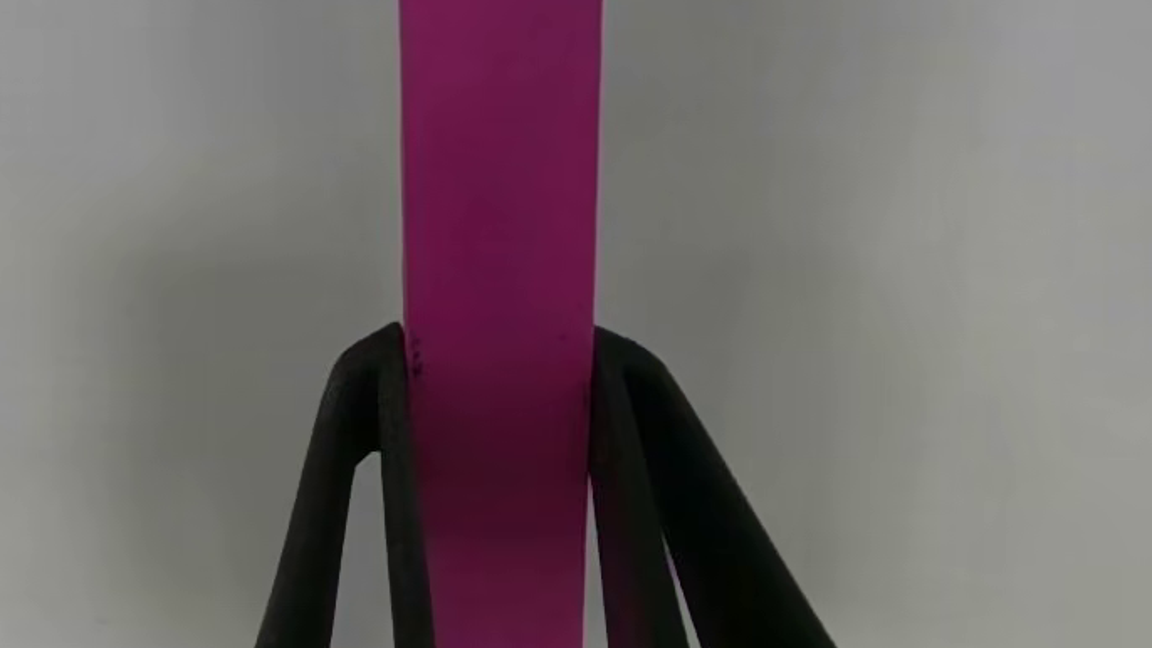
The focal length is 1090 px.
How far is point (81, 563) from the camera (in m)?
0.163
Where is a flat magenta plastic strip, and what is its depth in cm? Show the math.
Pixel: (501, 319)
Edge pixels: (407, 352), (591, 352)
Size in the image = 591 - 407 = 184 px
Real size ~ 2.0 cm
Distance from the camera = focal length * real size / size in the image = 1090 * 2.0 / 184 = 11.8 cm
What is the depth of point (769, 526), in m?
0.158
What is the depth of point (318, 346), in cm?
15.8
